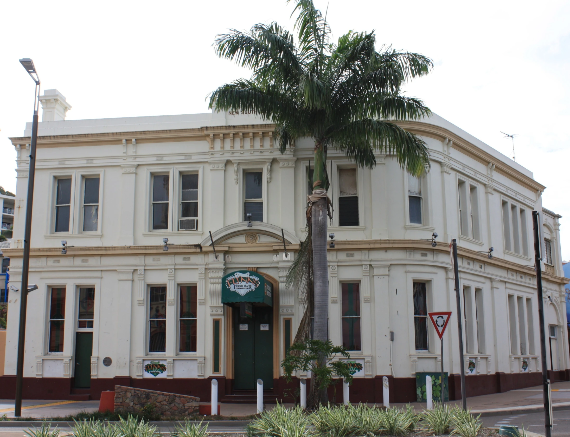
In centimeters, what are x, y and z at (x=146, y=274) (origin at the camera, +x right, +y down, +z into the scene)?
(-462, 186, 1912)

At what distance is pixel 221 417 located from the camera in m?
13.6

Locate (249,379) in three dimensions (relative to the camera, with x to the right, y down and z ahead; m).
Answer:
(-1.12, 5.12, 18.22)

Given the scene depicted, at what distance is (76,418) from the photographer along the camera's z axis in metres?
13.3

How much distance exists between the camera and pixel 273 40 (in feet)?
48.2

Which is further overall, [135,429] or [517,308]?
[517,308]

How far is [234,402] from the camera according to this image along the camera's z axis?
1752 cm

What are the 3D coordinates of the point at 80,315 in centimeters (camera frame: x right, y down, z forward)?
(-697, 329, 1952)

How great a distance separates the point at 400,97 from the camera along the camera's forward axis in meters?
15.5

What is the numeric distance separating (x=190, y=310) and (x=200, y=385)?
8.06 ft

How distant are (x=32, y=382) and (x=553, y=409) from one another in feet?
52.5

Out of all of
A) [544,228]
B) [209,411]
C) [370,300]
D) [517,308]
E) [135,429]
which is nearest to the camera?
[135,429]

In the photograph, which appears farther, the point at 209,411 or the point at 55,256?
the point at 55,256

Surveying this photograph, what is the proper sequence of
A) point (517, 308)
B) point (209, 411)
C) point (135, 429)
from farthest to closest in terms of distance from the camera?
point (517, 308)
point (209, 411)
point (135, 429)

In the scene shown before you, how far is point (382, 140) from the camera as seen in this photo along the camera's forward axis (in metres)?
15.5

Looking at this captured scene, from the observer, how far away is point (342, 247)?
18250 millimetres

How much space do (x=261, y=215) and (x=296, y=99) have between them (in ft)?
16.2

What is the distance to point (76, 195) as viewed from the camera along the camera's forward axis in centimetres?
2002

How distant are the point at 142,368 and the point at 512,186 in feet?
54.7

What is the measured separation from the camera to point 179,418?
521 inches

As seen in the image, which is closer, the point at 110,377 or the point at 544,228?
the point at 110,377

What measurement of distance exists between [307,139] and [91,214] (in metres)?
7.99

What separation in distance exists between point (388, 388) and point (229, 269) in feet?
20.4
